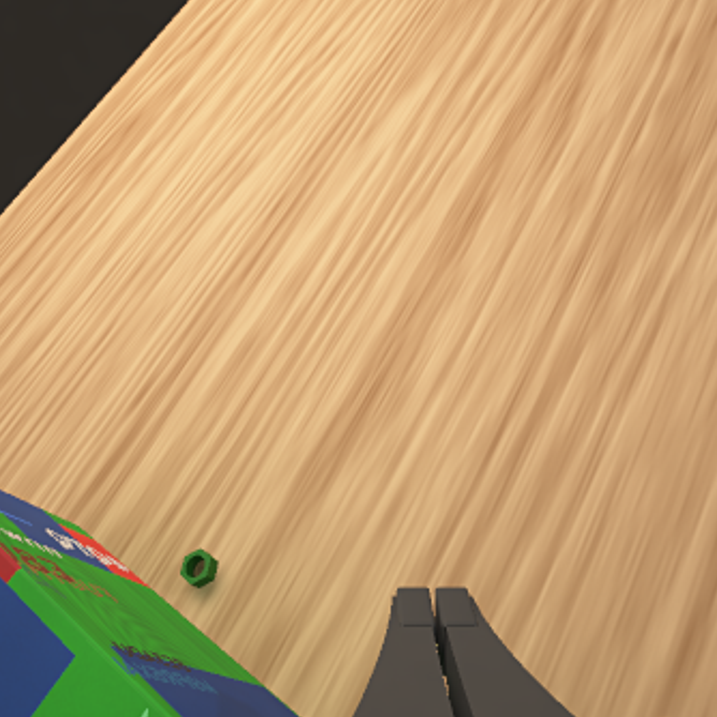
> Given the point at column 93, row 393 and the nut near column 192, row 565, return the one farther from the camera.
the point at column 93, row 393
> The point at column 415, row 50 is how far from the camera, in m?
about 0.318 meters
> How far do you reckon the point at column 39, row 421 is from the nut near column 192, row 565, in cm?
about 10.4 centimeters
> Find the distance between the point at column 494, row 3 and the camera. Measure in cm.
about 31.5 centimeters
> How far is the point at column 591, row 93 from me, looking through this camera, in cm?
about 26.4 centimeters
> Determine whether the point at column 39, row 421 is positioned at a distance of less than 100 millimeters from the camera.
no
